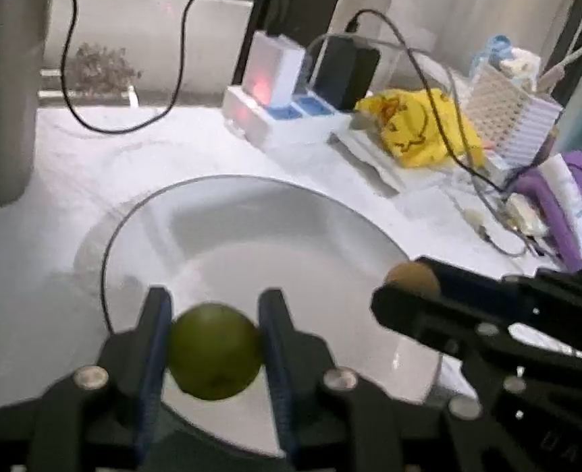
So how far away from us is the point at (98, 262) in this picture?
207 mm
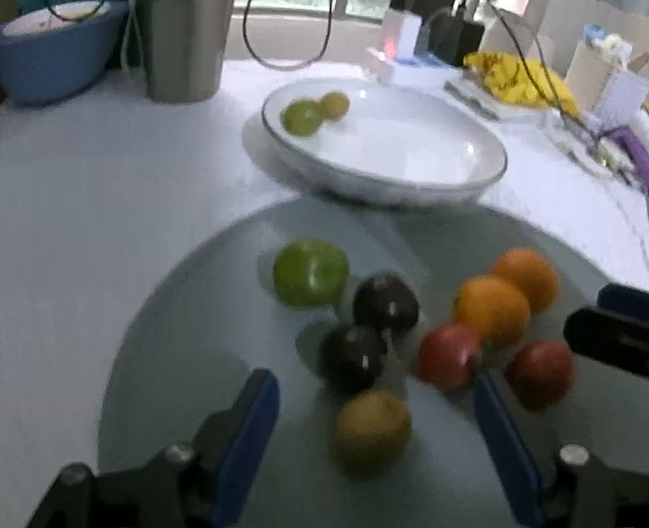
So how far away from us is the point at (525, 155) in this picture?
331 mm
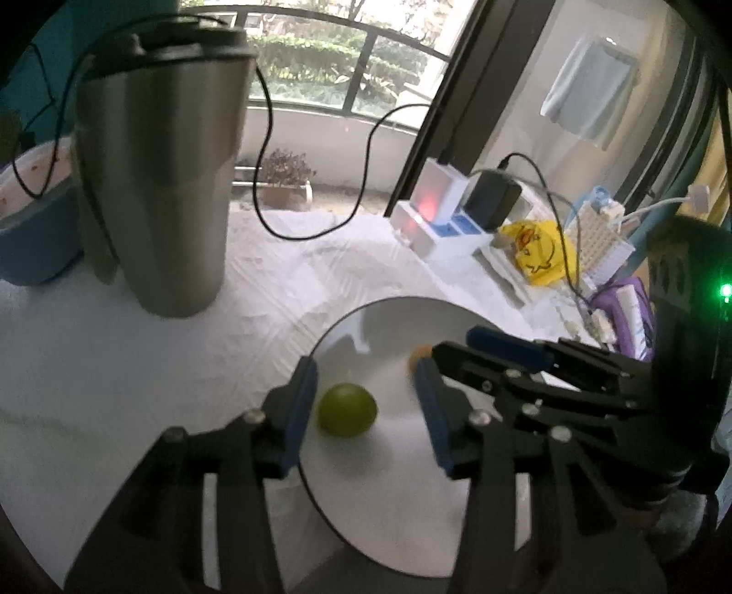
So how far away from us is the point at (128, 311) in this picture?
139 mm
